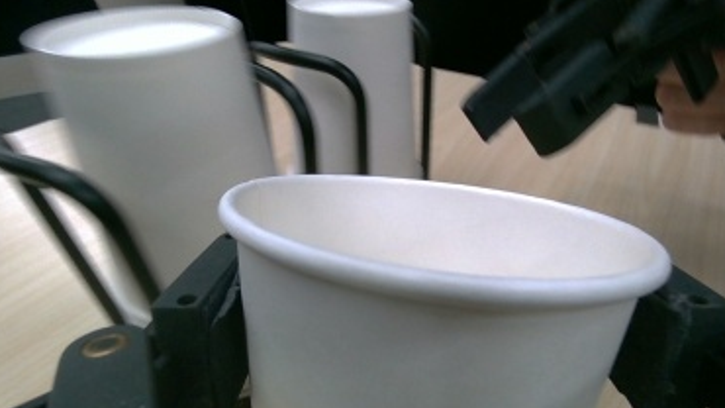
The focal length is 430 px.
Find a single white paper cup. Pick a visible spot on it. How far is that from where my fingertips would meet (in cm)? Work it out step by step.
Where the fingertips would meet: at (410, 250), depth ~ 11.4 cm
Single white paper cup: at (430, 310), depth ~ 5.0 cm
Forward = object depth - fingertip depth = 5.0 - 11.4 = -6.4 cm
Right of the fingertips ~ -0.3 cm
Down from the fingertips ~ 0.3 cm
Straight-line distance = sqrt(forward**2 + right**2 + down**2) = sqrt((-6.4)**2 + (-0.3)**2 + 0.3**2) = 6.4 cm
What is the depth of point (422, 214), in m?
0.109
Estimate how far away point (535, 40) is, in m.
0.206
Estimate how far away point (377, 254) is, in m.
0.109
